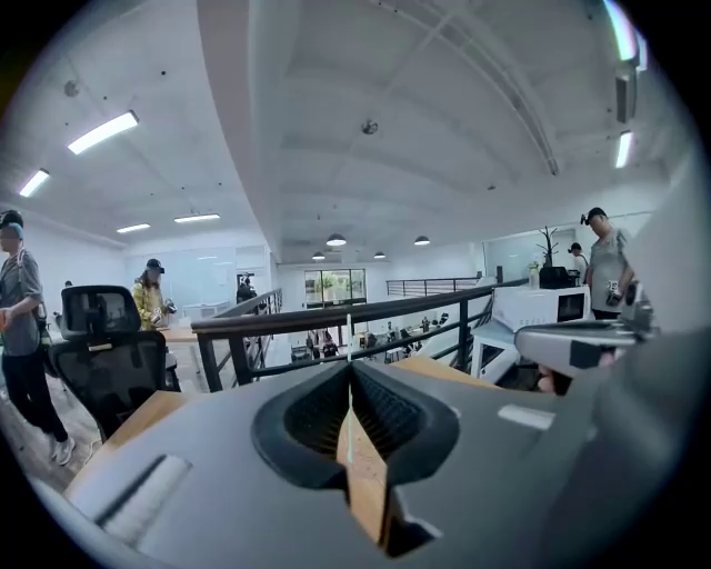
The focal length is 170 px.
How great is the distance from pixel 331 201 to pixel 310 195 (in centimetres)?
68.7

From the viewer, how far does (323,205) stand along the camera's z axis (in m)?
4.852

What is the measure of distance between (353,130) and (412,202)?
135.88 inches

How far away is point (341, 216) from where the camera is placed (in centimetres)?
563.5

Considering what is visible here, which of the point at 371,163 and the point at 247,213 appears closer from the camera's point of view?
the point at 371,163

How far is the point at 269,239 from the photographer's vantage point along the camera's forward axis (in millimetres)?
3607

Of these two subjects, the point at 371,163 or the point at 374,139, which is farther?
the point at 371,163

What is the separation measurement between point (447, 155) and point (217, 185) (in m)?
5.403

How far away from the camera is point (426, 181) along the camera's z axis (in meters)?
3.932

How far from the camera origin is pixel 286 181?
359.2cm

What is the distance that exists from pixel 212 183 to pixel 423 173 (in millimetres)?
5242

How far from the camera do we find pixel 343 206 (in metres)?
5.008

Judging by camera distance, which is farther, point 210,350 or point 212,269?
point 212,269

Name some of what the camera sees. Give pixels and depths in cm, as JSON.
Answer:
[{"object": "black railing", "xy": [334, 321], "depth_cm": 74.3}]

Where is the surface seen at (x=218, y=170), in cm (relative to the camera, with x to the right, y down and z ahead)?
(-296.3, -248.4, 270.6)

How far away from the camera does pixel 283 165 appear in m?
3.007

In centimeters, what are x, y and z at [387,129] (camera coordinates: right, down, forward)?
(60.7, -267.5, 229.4)

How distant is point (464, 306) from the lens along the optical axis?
1.121 meters
